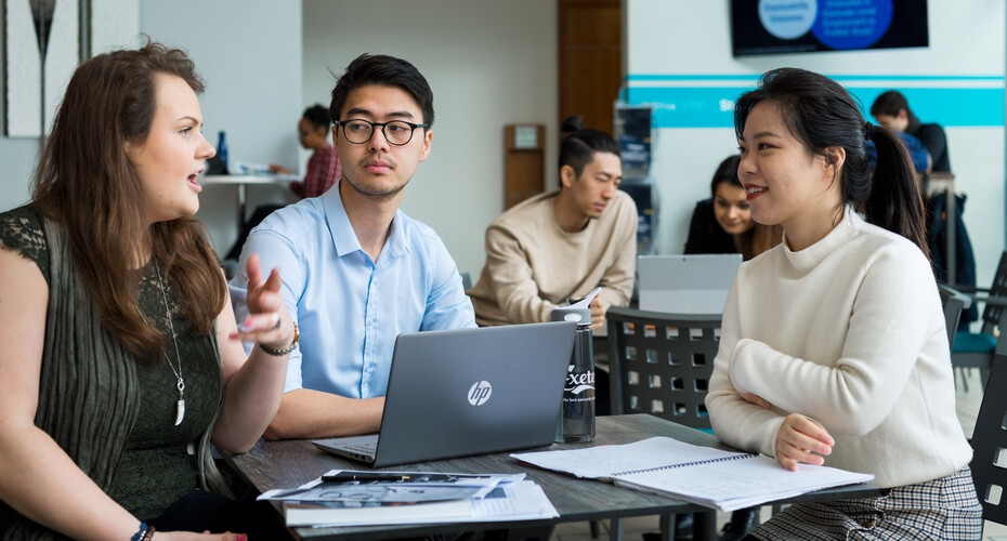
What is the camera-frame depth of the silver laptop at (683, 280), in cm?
296.5
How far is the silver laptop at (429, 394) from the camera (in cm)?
146.3
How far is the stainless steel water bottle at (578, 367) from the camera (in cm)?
164.2
